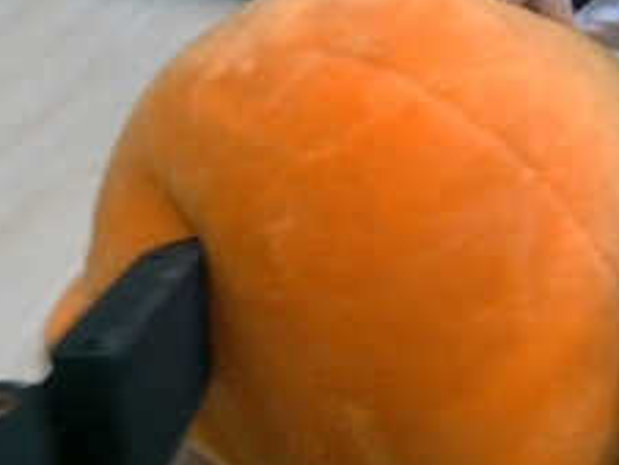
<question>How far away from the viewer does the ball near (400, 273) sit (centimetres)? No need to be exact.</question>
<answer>7cm</answer>
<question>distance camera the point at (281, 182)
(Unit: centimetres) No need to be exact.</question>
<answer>8cm</answer>
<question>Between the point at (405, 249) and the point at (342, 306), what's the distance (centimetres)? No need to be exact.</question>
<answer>1cm</answer>
